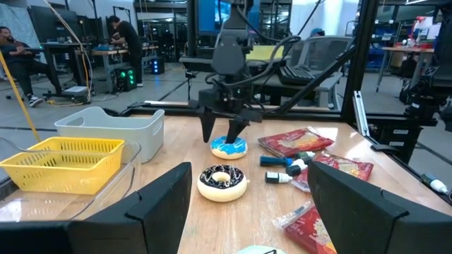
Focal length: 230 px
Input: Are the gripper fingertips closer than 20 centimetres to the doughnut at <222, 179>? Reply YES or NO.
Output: NO.
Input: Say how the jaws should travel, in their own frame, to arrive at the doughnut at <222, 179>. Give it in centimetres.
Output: In the end effector's own frame, reaching the doughnut at <222, 179> takes a move of 2.1 centimetres to the left, 16.2 centimetres down and 24.7 centimetres forward.
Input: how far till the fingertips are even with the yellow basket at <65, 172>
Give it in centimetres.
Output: About 21.4 centimetres along the axis.
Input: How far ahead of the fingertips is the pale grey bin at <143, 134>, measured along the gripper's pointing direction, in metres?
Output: Still 0.332 metres.
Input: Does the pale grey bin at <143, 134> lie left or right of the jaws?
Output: Left, I think.
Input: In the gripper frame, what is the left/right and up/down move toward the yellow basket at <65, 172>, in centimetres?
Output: Move the gripper 26.6 centimetres to the left and 13.0 centimetres down.
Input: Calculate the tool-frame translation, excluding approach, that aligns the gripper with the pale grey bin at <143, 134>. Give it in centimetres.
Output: To center the pale grey bin at <143, 134> on the tool axis, the gripper moves 18.1 centimetres to the left and 11.1 centimetres down.
